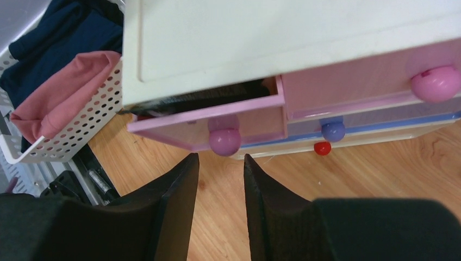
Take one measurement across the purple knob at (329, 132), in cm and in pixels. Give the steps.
Actual span ≈ 1.9 cm
Opposite edges: (321, 132), (345, 132)
Apparent span = 345 - 321 = 24 px
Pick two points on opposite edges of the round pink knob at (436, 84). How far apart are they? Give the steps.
Actual span ≈ 1.6 cm
Opposite edges: (433, 69), (441, 101)
Apparent span = sqrt((441 - 433)^2 + (101 - 69)^2) = 33 px
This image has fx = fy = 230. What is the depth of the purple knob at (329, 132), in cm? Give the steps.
Depth = focal length * actual span / apparent span = 230 * 1.9 / 24 = 18.2 cm
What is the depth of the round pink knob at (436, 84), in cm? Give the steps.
Depth = focal length * actual span / apparent span = 230 * 1.6 / 33 = 11.2 cm
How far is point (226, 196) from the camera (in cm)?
32.8
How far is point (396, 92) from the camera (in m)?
0.14
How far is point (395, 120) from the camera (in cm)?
21.4
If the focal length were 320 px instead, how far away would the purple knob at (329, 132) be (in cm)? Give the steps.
Depth = focal length * actual span / apparent span = 320 * 1.9 / 24 = 25.3 cm
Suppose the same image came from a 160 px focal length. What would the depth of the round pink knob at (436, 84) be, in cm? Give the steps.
Depth = focal length * actual span / apparent span = 160 * 1.6 / 33 = 7.8 cm
